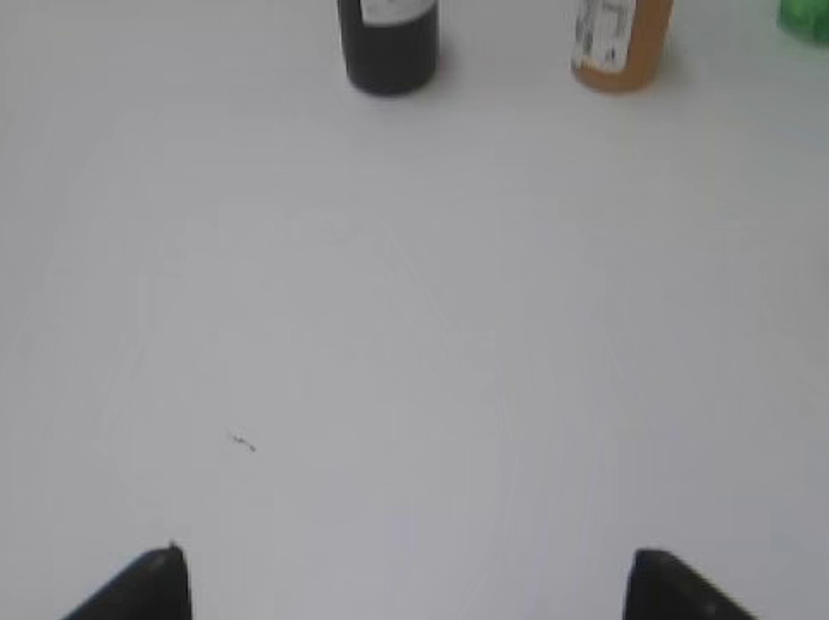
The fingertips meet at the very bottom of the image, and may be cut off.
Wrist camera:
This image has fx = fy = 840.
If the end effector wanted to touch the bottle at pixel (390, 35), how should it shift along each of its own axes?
0.005 m to the left / 0.092 m up / 0.431 m forward.
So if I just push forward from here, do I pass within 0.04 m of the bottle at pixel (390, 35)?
No.
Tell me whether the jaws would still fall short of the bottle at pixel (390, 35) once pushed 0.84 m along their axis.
No.
